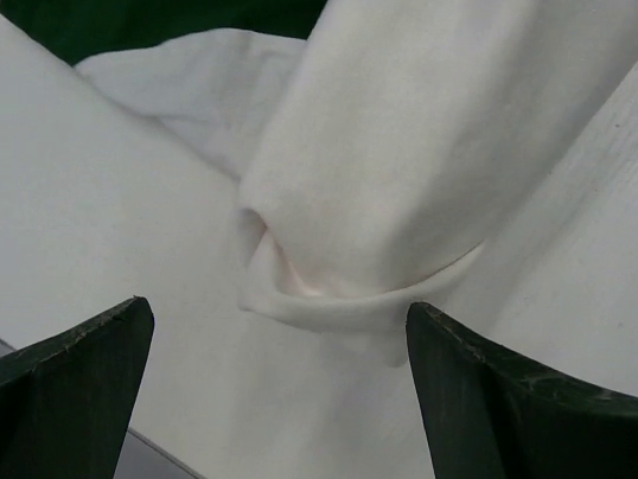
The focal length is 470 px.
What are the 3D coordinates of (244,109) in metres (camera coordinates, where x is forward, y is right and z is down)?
(0.238, -0.038, -0.066)

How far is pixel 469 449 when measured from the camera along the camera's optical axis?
0.10 metres

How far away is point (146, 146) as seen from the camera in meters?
0.26

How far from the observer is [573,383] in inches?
3.33

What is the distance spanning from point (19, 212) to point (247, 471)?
21.5 centimetres

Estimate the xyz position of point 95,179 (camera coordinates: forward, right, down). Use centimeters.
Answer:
(26.6, -13.0, -3.5)

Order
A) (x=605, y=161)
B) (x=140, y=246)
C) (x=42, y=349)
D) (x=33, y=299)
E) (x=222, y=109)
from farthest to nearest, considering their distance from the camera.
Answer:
(x=33, y=299)
(x=140, y=246)
(x=222, y=109)
(x=605, y=161)
(x=42, y=349)

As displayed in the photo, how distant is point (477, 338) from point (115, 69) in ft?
0.78

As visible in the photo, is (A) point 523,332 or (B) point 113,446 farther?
(A) point 523,332

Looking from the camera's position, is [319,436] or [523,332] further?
[319,436]

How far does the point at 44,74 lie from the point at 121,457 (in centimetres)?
24.3

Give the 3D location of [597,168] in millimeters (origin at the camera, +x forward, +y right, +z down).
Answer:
(206, 119, -30)

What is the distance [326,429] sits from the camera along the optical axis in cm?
25.4

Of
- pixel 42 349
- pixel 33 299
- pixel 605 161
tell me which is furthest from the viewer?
pixel 33 299

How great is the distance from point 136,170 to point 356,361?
0.16 m

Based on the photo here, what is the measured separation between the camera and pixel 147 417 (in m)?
0.28

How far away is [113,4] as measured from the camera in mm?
244

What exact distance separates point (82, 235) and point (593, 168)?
0.27 metres

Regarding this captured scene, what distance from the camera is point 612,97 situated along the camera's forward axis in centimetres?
20.1

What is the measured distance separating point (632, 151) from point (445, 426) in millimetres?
157

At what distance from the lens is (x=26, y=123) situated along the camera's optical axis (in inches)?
10.73

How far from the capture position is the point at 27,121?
272 millimetres
